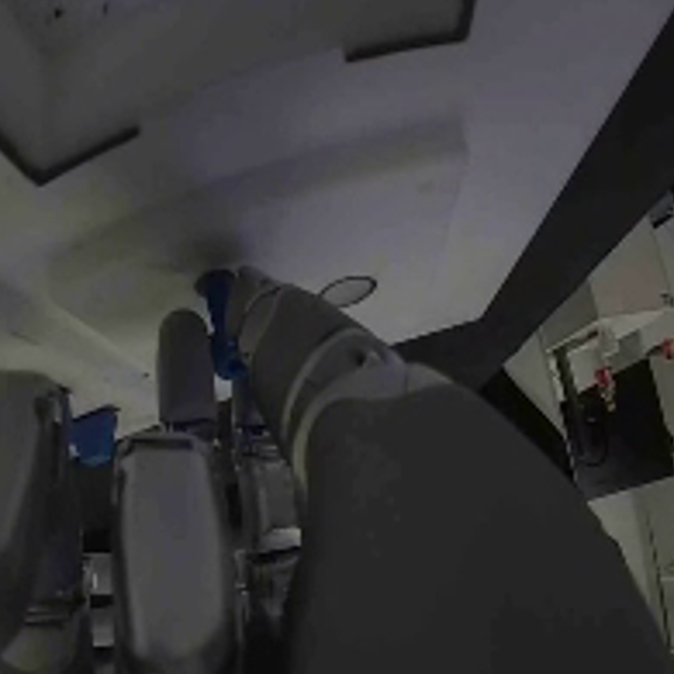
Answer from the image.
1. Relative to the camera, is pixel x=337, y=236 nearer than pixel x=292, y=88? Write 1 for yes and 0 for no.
0
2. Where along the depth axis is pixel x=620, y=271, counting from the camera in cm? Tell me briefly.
In this image, the depth of pixel x=620, y=271 is roughly 139.8 cm.
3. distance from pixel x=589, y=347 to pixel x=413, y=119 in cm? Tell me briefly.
The real-world distance between pixel x=589, y=347 and pixel x=413, y=119 is approximately 158.5 cm.
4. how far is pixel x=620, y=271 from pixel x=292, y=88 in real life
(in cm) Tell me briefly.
The distance from pixel x=292, y=88 to pixel x=620, y=271 is 162.2 cm.
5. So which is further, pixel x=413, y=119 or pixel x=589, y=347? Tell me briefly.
In this photo, of pixel x=413, y=119 and pixel x=589, y=347, the more distant one is pixel x=589, y=347.
